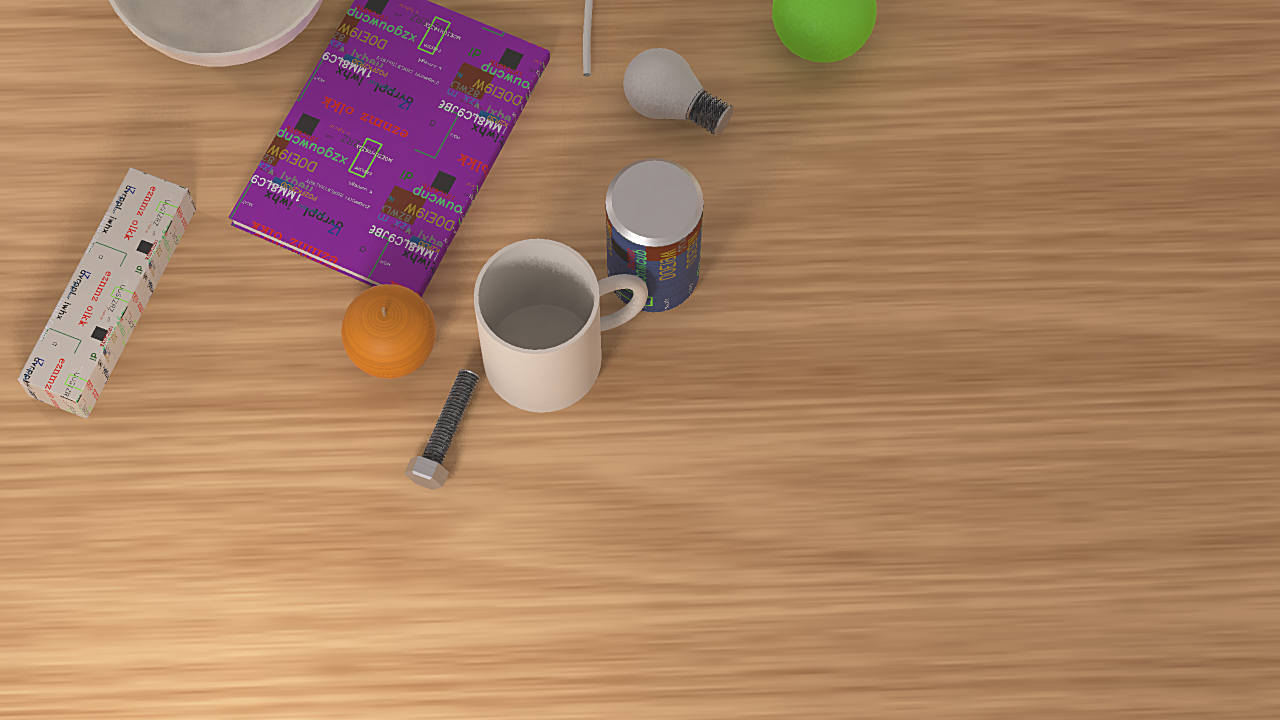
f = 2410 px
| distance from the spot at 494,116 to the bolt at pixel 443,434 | 0.25 m |
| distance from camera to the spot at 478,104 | 1.77 m |
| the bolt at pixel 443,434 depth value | 1.67 m |
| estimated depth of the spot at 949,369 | 1.71 m |
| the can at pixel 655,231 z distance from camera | 1.61 m |
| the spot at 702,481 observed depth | 1.68 m |
